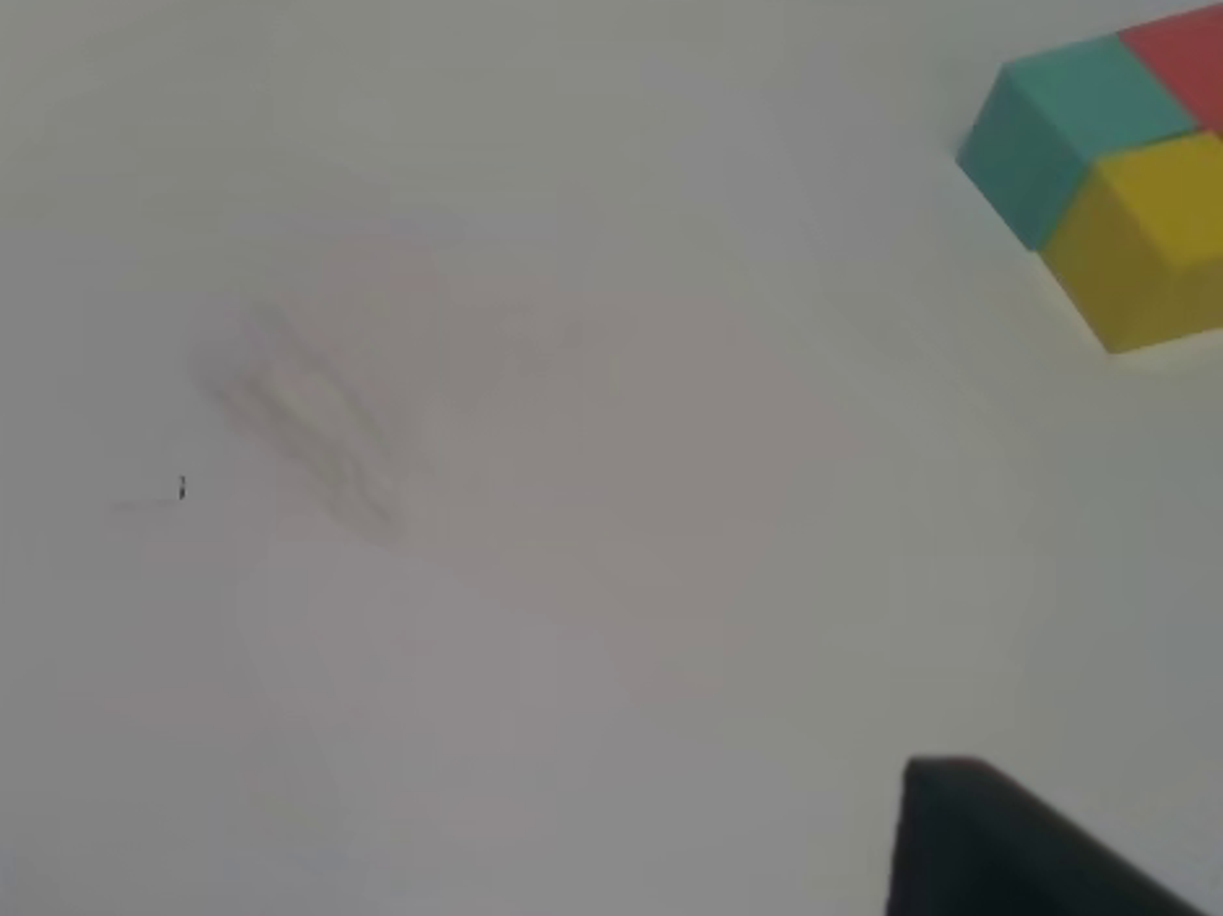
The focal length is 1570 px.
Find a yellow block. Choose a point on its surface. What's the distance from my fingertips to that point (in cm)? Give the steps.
Where the fingertips would meet: pixel (448, 810), depth ≈ 12.4 cm
Yellow block: pixel (1133, 253), depth ≈ 43.4 cm
Forward = object depth − fingertip depth = 43.4 − 12.4 = 31.0 cm
Right of the fingertips ≈ 19.5 cm
Down from the fingertips ≈ -7.7 cm
Distance = √(forward² + right² + down²) = √(31.0² + 19.5² + (-7.7)²) = 37.4 cm
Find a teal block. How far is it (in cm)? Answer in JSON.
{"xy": [1070, 105], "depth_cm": 45.6}
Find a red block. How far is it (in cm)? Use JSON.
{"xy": [1180, 45], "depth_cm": 46.4}
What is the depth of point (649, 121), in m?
0.494
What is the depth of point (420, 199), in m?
0.469
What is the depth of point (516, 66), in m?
0.505
